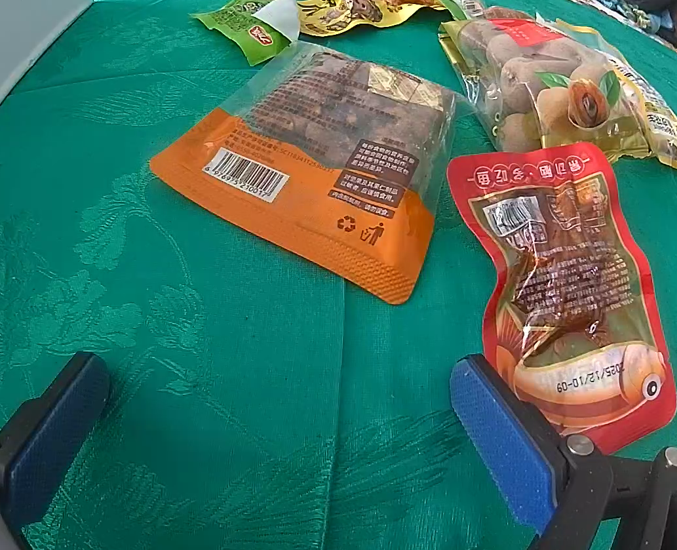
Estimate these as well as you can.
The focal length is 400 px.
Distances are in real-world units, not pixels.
Based on this photo, what's the distance between pixel 504,147 and pixel 259,78? Approximately 0.120 m.
camera to pixel 127,98 distance pls Approximately 0.172 m.
Pixel 259,78: less than 0.07 m from camera? No.
As seen in the photo, which lies farther from the camera: pixel 504,147 or pixel 258,238? Pixel 504,147.
